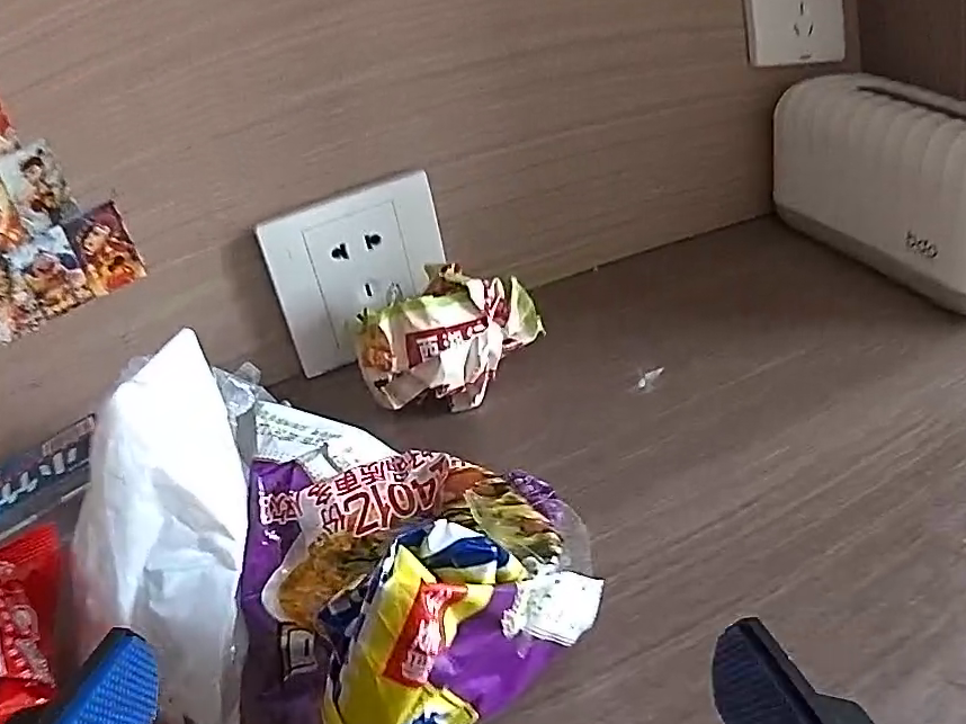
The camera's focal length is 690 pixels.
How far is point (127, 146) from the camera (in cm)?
26.2
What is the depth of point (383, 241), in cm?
31.9
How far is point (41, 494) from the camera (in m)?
0.27
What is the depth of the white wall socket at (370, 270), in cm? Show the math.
Actual size ≈ 8.3 cm
Edges: (280, 302), (441, 245)
Size in pixels = √((441 - 280)² + (302 - 245)²) = 171 px
Depth = focal length × actual size / size in pixels = 690 × 8.3 / 171 = 33.5 cm
